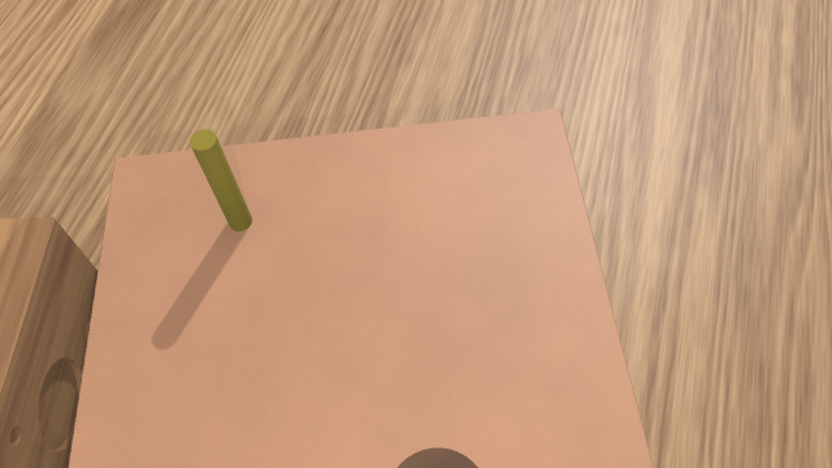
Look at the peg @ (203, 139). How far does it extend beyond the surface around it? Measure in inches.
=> About 2.0 inches
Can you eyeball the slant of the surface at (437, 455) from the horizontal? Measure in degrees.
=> About 90°
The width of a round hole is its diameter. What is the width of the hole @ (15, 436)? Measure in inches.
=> About 0.3 inches
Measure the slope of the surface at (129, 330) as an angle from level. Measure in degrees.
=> About 0°
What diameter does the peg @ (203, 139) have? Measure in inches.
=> About 0.4 inches
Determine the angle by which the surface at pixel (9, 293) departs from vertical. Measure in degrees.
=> About 90°
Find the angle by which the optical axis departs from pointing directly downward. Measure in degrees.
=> About 33°
